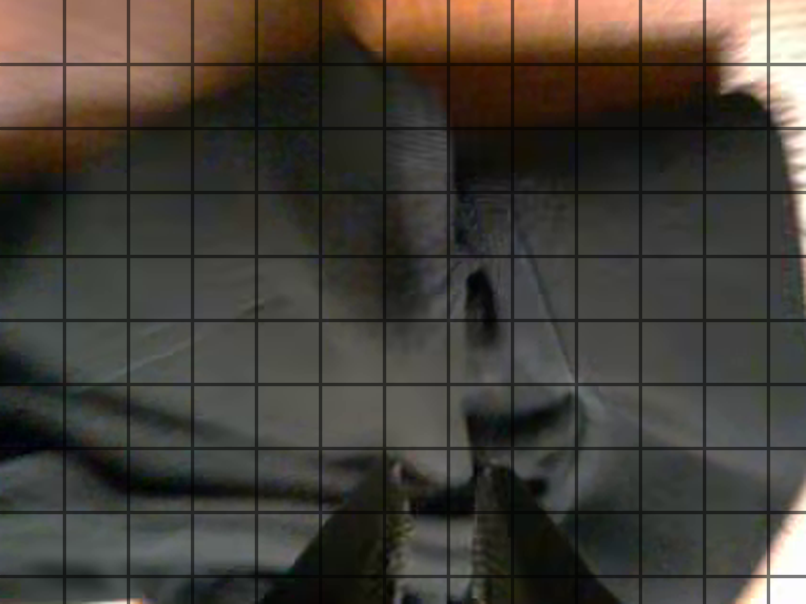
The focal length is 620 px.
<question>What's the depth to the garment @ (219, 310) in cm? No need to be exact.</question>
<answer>13 centimeters</answer>
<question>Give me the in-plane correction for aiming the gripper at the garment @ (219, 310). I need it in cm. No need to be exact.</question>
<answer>5 centimeters to the left, 1 centimeter up</answer>
